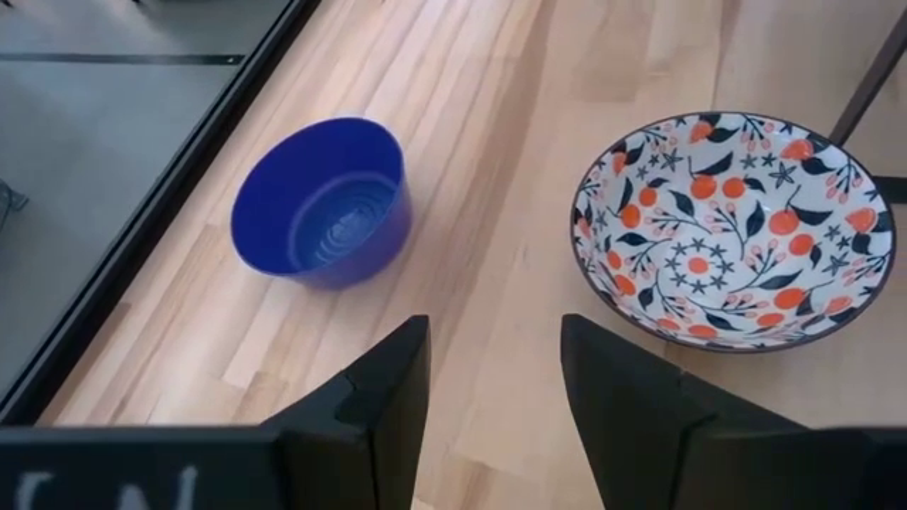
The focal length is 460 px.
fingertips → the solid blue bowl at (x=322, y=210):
25.7 centimeters
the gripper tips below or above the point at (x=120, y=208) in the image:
below
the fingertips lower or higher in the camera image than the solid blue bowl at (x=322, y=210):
lower
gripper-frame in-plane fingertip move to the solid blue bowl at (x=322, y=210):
11.0 centimeters to the left / 2.5 centimeters down
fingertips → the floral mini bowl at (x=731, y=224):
18.4 centimeters
